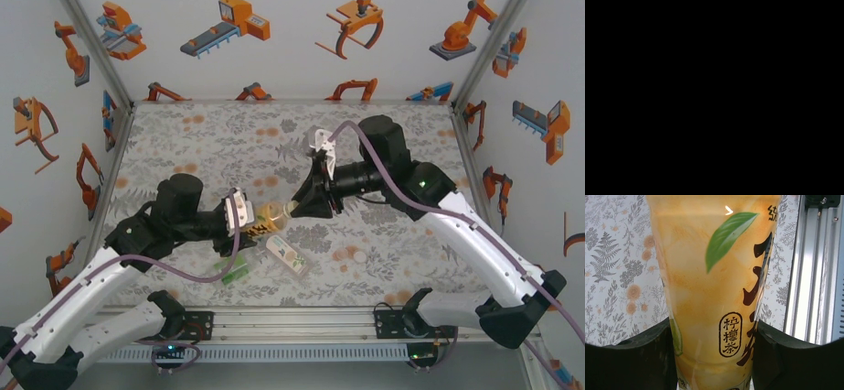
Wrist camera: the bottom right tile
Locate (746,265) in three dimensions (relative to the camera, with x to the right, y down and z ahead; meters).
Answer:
(0.013, -0.010, 0.061)

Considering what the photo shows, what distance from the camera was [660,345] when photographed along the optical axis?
83mm

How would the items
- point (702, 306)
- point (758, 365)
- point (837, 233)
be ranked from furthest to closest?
point (837, 233), point (758, 365), point (702, 306)

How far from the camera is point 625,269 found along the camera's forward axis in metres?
0.438

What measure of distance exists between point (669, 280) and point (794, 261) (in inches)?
14.25

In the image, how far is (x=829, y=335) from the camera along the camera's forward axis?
0.321 meters

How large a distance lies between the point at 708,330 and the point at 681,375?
0.047 metres

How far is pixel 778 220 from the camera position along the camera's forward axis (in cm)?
38.3

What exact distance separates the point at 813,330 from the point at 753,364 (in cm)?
29.6

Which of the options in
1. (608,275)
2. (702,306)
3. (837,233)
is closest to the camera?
(702,306)

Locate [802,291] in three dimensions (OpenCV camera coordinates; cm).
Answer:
(19.6, -0.2, 34.6)

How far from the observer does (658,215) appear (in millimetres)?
61

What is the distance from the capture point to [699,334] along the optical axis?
0.074 m

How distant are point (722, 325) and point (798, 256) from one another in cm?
36.1

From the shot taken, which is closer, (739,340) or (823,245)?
(739,340)

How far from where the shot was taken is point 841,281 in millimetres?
335

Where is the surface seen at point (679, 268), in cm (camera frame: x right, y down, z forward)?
(-1.3, -1.0, 6.3)

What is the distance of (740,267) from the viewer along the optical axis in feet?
0.197

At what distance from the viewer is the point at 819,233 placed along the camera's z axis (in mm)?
361

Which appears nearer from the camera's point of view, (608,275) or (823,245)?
(823,245)

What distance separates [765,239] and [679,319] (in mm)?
51

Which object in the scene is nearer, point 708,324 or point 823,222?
point 708,324

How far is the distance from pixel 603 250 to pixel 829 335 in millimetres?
618
